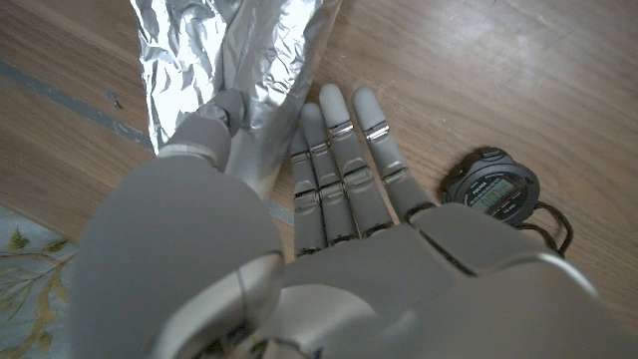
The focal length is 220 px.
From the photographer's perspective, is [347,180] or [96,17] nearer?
[347,180]

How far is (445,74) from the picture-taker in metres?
0.166

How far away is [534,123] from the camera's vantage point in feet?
0.553

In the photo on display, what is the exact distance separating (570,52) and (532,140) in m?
0.055

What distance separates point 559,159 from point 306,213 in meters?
0.210

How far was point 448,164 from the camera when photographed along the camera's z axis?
19.5cm

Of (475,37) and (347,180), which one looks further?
(475,37)

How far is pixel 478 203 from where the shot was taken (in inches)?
7.35

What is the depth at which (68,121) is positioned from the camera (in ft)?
0.850

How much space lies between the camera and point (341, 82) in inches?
7.18

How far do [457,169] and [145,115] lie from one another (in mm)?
310

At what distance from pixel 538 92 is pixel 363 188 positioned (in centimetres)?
15.7

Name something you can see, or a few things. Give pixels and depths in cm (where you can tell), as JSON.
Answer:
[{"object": "timer", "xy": [490, 189], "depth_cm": 18.0}, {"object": "foil", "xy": [200, 50]}]

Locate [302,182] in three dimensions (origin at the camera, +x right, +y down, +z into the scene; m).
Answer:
(-0.007, -0.001, 0.128)

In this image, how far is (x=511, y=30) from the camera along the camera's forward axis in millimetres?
147

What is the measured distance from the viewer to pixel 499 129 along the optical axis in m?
0.175

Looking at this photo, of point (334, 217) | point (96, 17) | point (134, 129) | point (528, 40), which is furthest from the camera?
point (134, 129)

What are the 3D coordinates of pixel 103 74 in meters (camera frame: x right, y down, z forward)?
(-0.210, -0.101, 0.221)
